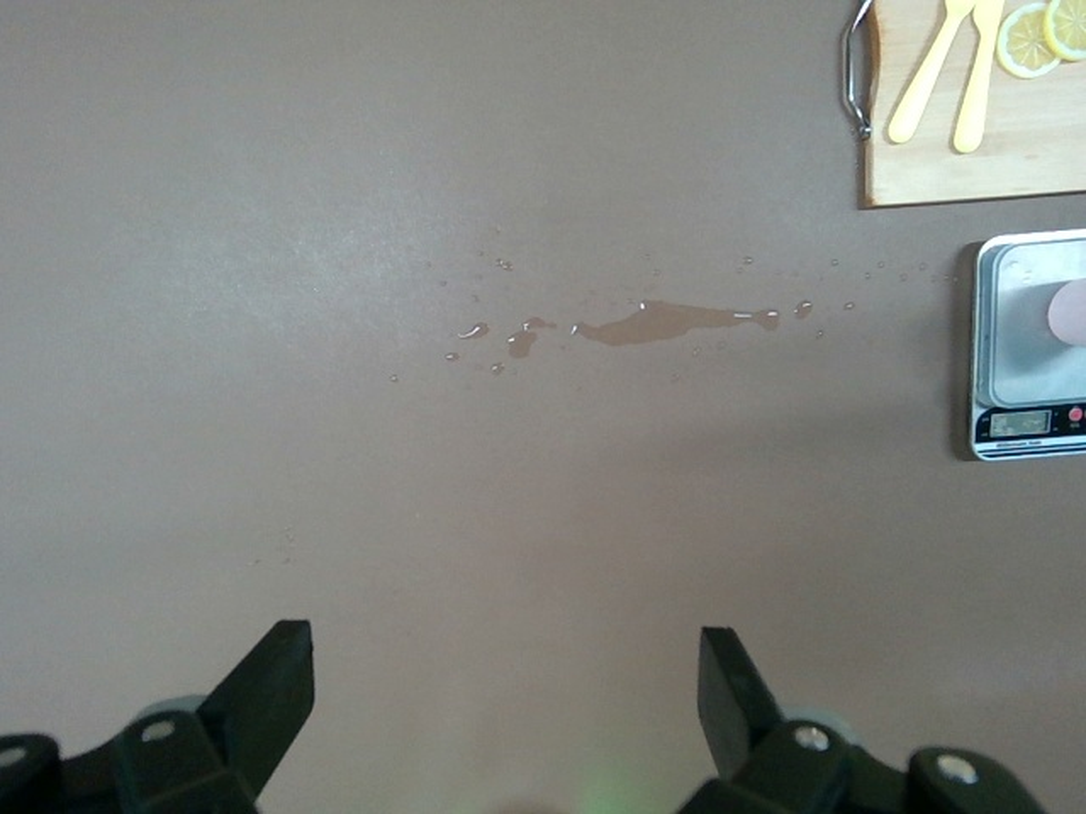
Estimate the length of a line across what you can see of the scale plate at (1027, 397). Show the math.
Physical size ~ 20.0 cm
Opposite edges: (1028, 234), (1028, 455)
Size in pixels = 455 - 234 = 221 px
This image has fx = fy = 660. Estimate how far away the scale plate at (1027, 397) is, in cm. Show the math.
Distance = focal length * physical size / size in pixels = 660 * 20.0 / 221 = 59.7 cm
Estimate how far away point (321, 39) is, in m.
0.56
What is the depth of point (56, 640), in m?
0.66
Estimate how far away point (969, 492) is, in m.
0.63
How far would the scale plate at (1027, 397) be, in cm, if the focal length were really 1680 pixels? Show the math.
Distance = focal length * physical size / size in pixels = 1680 * 20.0 / 221 = 152.0 cm
